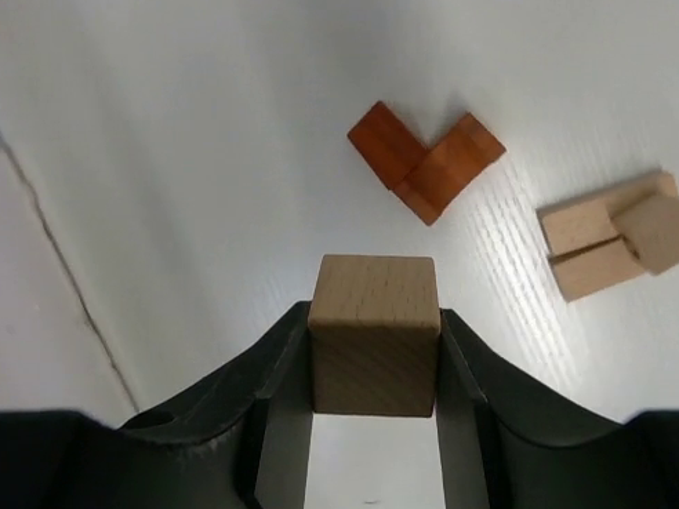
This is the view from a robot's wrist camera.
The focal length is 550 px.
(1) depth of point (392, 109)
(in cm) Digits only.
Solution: 31.5
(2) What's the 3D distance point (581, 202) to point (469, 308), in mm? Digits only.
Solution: 92
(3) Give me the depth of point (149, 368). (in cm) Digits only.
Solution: 38.4
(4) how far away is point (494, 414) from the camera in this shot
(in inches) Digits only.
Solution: 2.8
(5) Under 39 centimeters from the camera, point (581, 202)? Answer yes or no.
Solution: yes
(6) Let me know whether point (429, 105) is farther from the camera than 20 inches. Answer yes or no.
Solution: no
